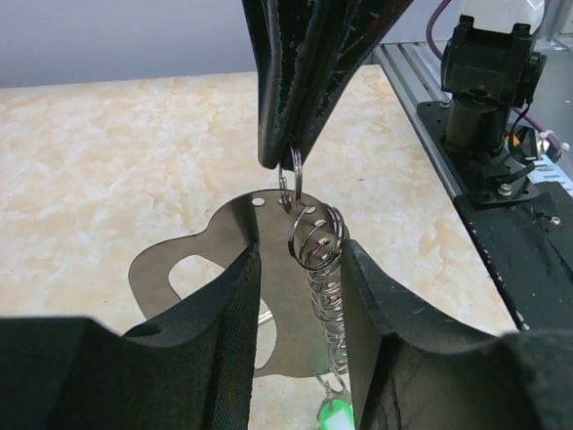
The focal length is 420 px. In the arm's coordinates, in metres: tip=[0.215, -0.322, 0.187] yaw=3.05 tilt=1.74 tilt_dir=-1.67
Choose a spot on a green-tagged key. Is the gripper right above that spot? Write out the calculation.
Green-tagged key: pixel (334, 410)
Going straight down, the gripper lands at: (302, 250)
Offset right in the image ≈ 0.010 m
Offset up in the image ≈ 0.016 m, ignoring height (the point only appears below the landing spot because of the viewpoint)
Image right, in the arm's axes = (cos(yaw), sin(yaw)) = (cos(3.05), sin(3.05)) = (-0.996, 0.091)
Image up, in the arm's axes = (-sin(yaw), cos(yaw)) = (-0.091, -0.996)
Move = offset right · image right + offset up · image up = 0.010 · (-0.996, 0.091) + 0.016 · (-0.091, -0.996) = (-0.011, -0.015) m
New position = tip + move = (0.215, -0.322) + (-0.011, -0.015) = (0.204, -0.337) m
Length of the move = √((-0.011)² + (-0.015)²) = 0.019 m
Lined up (within 0.02 m)? 0.019 < 0.02, so yes
